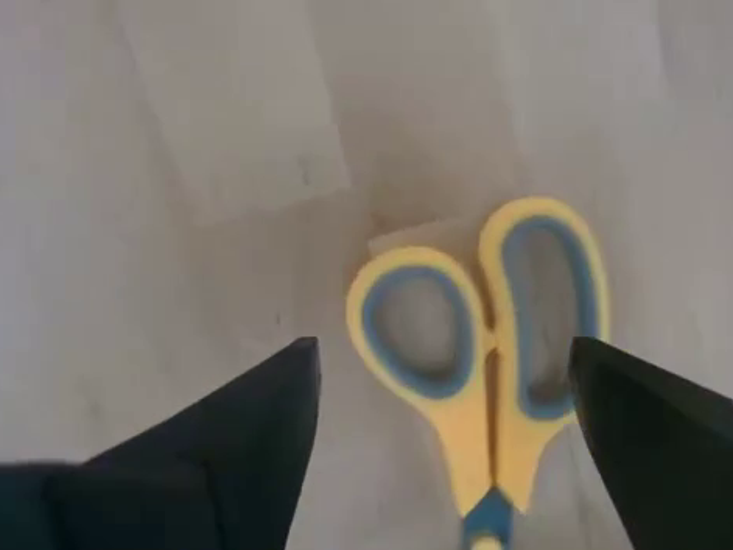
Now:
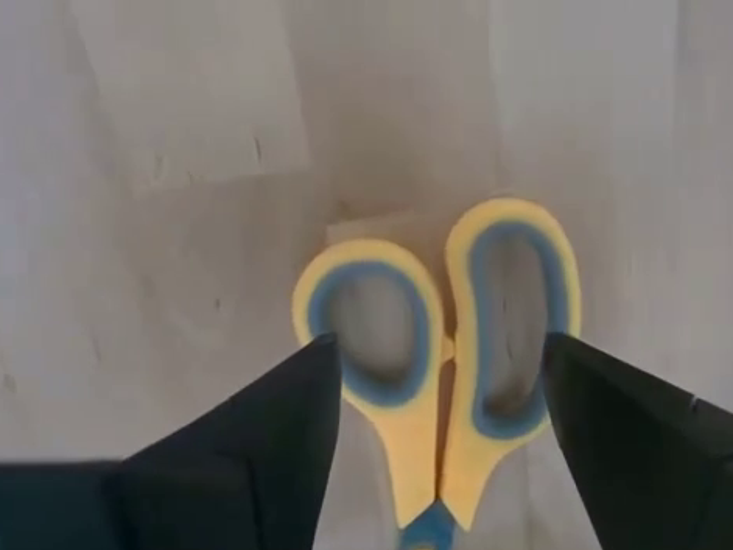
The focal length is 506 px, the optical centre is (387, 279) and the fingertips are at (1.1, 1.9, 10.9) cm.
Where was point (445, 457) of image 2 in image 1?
[498, 441]
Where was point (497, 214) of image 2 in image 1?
[524, 211]
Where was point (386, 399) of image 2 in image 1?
[436, 392]
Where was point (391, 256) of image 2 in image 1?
[431, 259]
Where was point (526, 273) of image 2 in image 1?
[555, 265]
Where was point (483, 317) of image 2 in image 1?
[519, 309]
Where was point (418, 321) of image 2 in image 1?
[460, 318]
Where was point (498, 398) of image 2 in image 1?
[540, 383]
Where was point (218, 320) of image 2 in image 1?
[279, 333]
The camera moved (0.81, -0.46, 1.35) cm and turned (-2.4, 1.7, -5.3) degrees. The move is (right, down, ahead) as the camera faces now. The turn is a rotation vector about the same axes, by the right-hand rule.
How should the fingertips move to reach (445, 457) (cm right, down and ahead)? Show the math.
Same point in image 1: (498, 441)
Lens distortion: small
Without the rotation = (498, 441) rotated by (2.4, -1.7, 5.3) degrees = (467, 426)
Shift in y = 426 - 457 = -31 px
Pixels from centre = 426 - 279 = 147 px
Depth = (focal length * move down - pixels from centre * move ahead) / shift = (506 * (-0.46) - 147 * 1.35) / (-31) = (-232.76 - 198.45) / (-31) = -431.21 / (-31) = 13.9 cm
Right of the camera = (x - centre x) * depth / focal length = (445 - 387) * 13.9 / 506 = 1.6 cm
Down from the camera = (y - centre y) * depth / focal length = (457 - 279) * 13.9 / 506 = 4.9 cm
From the fingertips = (right, down, depth) - fingertips = (1.6, 4.9, 13.9) - (1.1, 1.9, 10.9) = (0.5, 3.0, 3.0) cm
Between the fingers? no
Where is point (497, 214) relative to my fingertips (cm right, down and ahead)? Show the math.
Same point in image 1: (524, 211)
Lens distortion: small, but there's too little parallax to triangulate reliably
Depth by eye: about 12.7 cm
Right of the camera = (x - centre x) * depth / focal length = (497 - 387) * 12.7 / 506 = 2.8 cm
Down from the camera = (y - centre y) * depth / focal length = (214 - 279) * 12.7 / 506 = -1.6 cm
From the fingertips = (right, down, depth) - fingertips = (2.8, -1.6, 12.7) - (1.1, 1.9, 10.9) = (1.7, -3.5, 1.8) cm
Between the fingers? no
